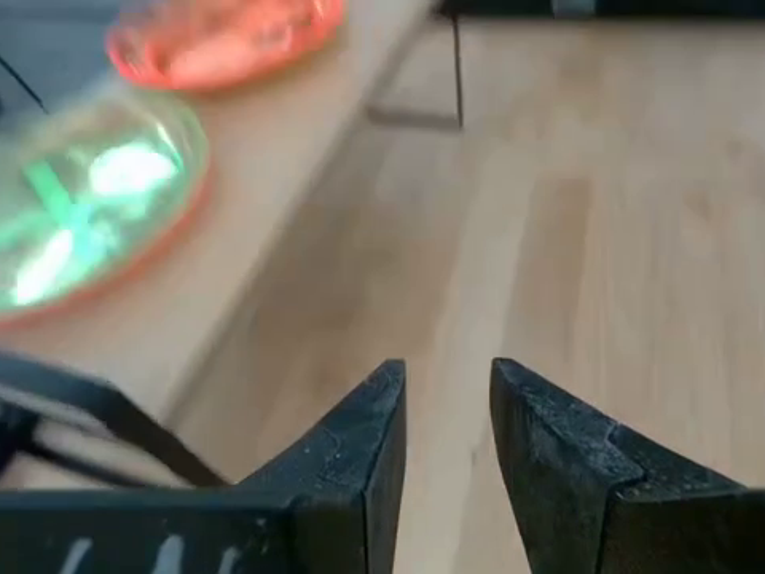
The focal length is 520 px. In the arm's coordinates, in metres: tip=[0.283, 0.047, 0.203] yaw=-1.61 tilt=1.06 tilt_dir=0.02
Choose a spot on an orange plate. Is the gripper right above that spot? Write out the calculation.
Orange plate: pixel (196, 45)
Where the gripper would land: below the image
Error right in the image ≈ -0.160 m
Error up in the image ≈ 0.299 m
Image right, in the arm's axes = (cos(yaw), sin(yaw)) = (cos(-1.61), sin(-1.61)) = (-0.039, -0.999)
Image up, in the arm's axes = (-sin(yaw), cos(yaw)) = (0.999, -0.039)
Move = error right × image right + error up × image up = -0.160 × (-0.039, -0.999) + 0.299 × (0.999, -0.039) = (0.305, 0.148) m
New position = tip + move = (0.283, 0.047) + (0.305, 0.148) = (0.588, 0.195) m
Length of the move = √(0.305² + 0.148²) = 0.339 m
Lined up (within 0.02 m)? 0.339 ≥ 0.02, so no
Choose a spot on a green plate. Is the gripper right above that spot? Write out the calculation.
Green plate: pixel (47, 201)
Where the gripper would land: below the image
Error right in the image ≈ -0.209 m
Error up in the image ≈ 0.156 m
Image right, in the arm's axes = (cos(yaw), sin(yaw)) = (cos(-1.61), sin(-1.61)) = (-0.039, -0.999)
Image up, in the arm's axes = (-sin(yaw), cos(yaw)) = (0.999, -0.039)
Move = error right × image right + error up × image up = -0.209 × (-0.039, -0.999) + 0.156 × (0.999, -0.039) = (0.164, 0.203) m
New position = tip + move = (0.283, 0.047) + (0.164, 0.203) = (0.447, 0.250) m
Length of the move = √(0.164² + 0.203²) = 0.261 m
Lined up (within 0.02 m)? 0.261 ≥ 0.02, so no
